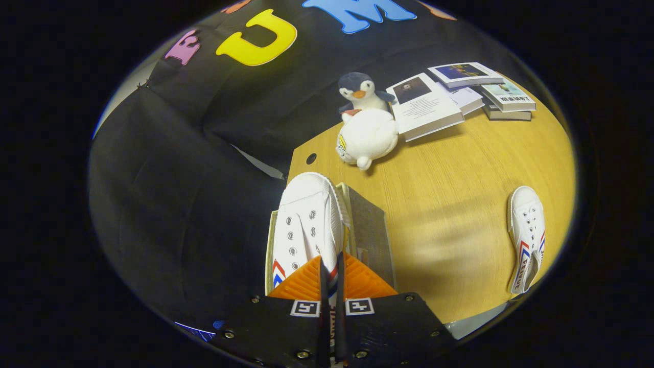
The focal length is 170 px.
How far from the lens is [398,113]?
38.5 cm

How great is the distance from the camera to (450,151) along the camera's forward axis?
31.6cm

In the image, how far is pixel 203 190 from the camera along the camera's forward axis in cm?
66.5

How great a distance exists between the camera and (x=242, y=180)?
0.88 metres

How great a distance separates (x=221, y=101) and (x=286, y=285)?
0.93 meters

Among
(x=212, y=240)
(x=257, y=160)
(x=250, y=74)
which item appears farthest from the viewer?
(x=257, y=160)

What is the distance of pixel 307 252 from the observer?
0.13 meters

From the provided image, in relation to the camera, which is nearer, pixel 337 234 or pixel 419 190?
pixel 337 234

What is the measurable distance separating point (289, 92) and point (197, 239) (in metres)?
0.88

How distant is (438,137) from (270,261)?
51.0cm

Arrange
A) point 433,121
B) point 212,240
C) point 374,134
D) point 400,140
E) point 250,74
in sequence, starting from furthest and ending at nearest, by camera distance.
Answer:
point 212,240
point 250,74
point 400,140
point 374,134
point 433,121

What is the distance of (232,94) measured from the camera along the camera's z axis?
0.57 meters

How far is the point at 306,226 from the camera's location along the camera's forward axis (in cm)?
14.5

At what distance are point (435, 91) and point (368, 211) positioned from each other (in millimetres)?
403

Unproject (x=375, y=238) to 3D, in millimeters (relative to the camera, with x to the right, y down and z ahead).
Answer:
(74, 93, 265)

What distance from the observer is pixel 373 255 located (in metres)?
0.23

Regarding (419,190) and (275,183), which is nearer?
(419,190)

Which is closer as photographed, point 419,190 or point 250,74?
point 419,190

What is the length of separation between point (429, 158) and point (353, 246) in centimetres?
30.9

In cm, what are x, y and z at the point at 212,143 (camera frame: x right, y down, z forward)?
(-68.8, -31.2, 75.0)

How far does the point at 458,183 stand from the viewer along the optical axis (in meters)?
0.28

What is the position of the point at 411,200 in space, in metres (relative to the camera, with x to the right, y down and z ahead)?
(0.175, 0.025, 0.341)

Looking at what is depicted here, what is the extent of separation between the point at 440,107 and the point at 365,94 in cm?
20.6
